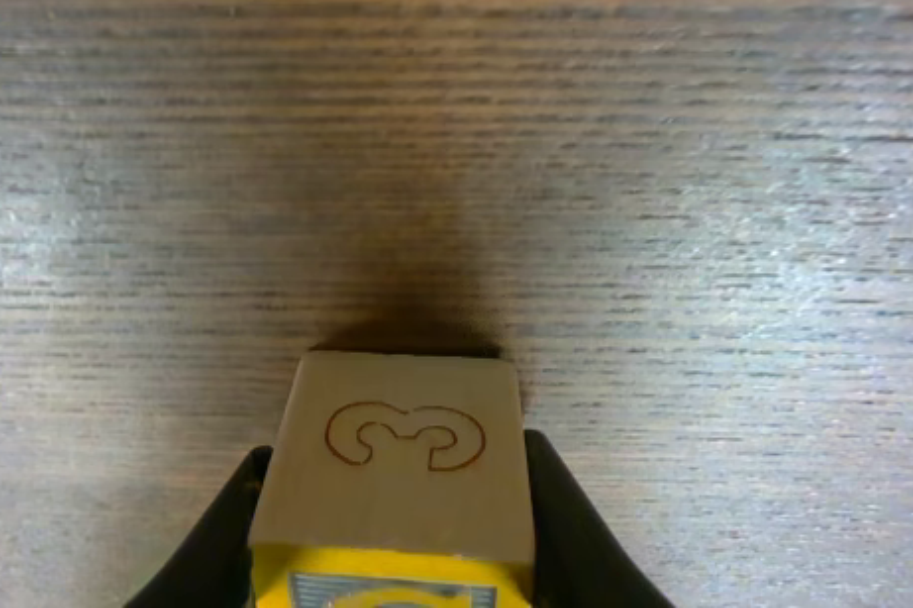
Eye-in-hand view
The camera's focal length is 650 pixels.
Prompt: At what distance from the camera does the block at (x=393, y=515) appear (cm)?
Response: Its depth is about 6.9 cm.

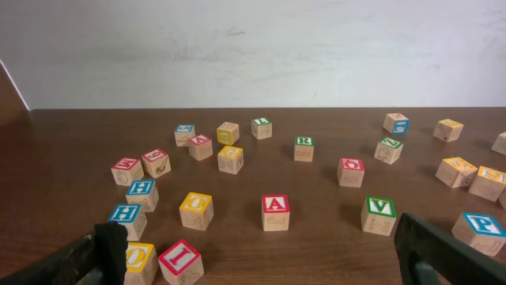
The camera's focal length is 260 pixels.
Prompt: At what distance from the camera does the block at (x=274, y=202) appear (cm)?
Response: Its depth is about 30.5 cm.

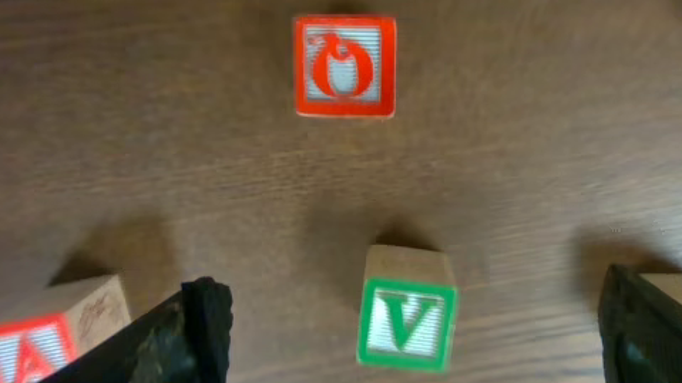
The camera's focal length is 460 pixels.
Prompt: At what distance from the camera does the block at (x=409, y=305) appear (cm)?
Response: Its depth is about 15.4 cm.

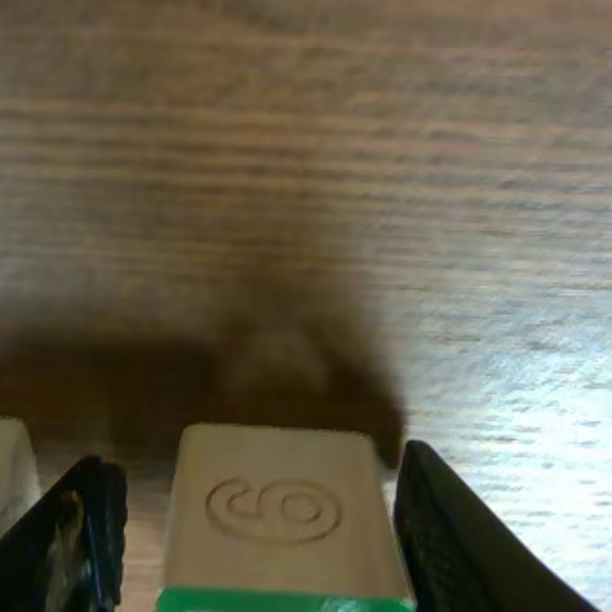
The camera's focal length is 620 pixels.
Prompt: At what distance from the camera does the block at (x=281, y=546) appear (cm)?
Response: Its depth is about 7.7 cm.

